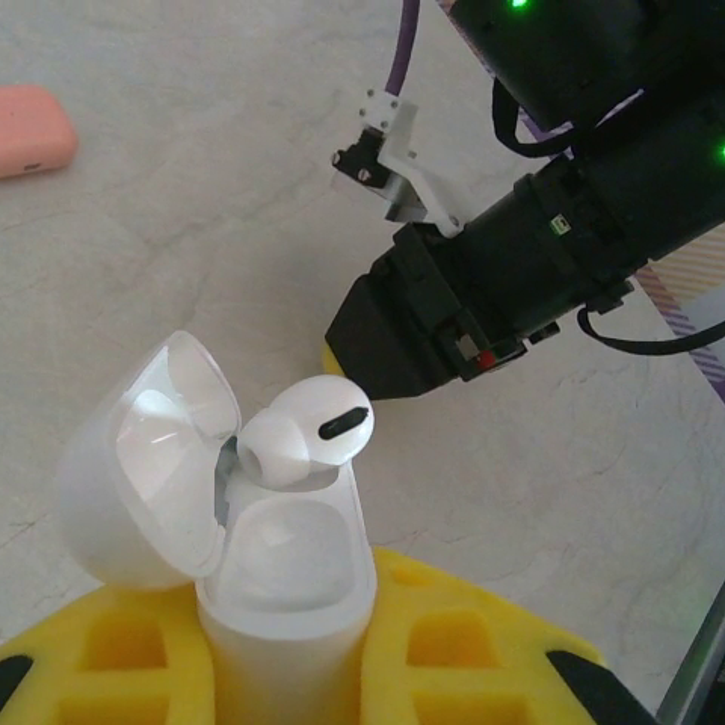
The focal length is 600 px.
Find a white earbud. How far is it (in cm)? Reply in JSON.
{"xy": [314, 426], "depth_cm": 9.1}
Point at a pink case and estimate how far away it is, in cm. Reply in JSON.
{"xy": [3, 132], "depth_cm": 27.5}
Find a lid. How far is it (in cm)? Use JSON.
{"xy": [136, 468], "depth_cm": 6.6}
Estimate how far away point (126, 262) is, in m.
0.298
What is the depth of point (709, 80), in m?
0.191
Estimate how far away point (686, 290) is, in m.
0.609
